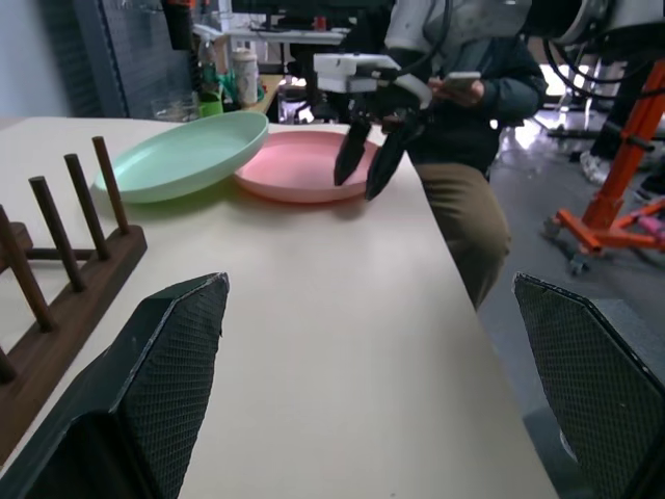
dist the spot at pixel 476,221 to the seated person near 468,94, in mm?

316 millimeters

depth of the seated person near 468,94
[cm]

98.2 centimeters

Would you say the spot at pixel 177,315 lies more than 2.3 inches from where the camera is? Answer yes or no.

yes

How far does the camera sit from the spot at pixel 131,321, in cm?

7.3 centimeters

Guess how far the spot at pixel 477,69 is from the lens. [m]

1.053 meters

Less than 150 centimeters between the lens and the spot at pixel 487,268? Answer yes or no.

yes

